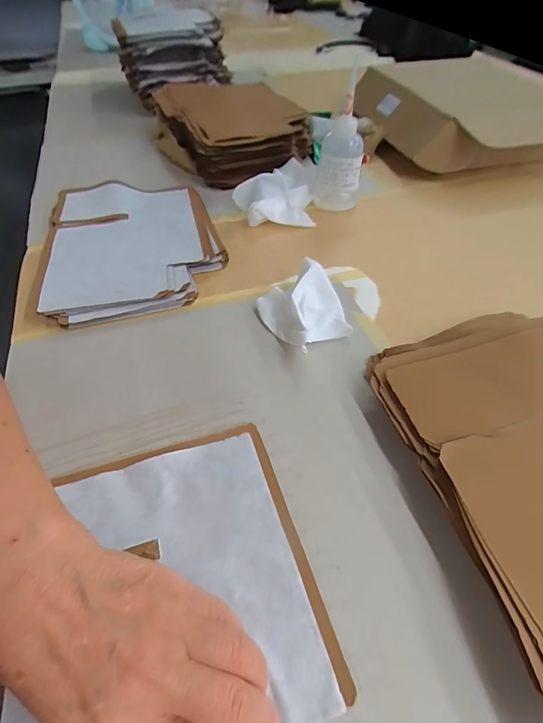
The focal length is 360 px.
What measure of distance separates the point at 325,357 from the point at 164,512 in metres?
0.200

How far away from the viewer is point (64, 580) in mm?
178

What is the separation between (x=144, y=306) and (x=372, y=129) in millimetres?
525

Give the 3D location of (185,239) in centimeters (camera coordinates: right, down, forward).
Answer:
(-10.9, -15.4, 45.9)

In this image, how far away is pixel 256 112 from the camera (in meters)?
0.658

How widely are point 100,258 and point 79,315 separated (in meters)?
0.099

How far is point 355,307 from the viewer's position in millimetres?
410

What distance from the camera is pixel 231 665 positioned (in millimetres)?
178

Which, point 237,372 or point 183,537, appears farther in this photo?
point 237,372

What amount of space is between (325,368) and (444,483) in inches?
5.60

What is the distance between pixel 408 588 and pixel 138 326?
0.336 m

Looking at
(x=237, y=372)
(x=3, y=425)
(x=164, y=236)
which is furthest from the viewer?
(x=164, y=236)

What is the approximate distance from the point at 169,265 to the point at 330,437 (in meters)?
0.272

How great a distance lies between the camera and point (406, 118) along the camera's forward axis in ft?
2.008

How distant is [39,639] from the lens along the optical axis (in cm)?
16.4

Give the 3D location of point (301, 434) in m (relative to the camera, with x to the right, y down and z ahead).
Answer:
(0.026, 0.062, 0.310)

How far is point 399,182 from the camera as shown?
59.4cm

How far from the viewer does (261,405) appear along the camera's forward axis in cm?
32.9

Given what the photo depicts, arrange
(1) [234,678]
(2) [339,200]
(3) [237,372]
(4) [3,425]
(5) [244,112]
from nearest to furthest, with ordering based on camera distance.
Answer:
(1) [234,678] → (4) [3,425] → (3) [237,372] → (2) [339,200] → (5) [244,112]

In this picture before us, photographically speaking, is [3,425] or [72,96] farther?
[72,96]

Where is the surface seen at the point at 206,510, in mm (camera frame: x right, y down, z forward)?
(-49, 111, 271)

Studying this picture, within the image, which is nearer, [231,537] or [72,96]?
[231,537]

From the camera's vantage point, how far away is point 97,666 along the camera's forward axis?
16.1 cm
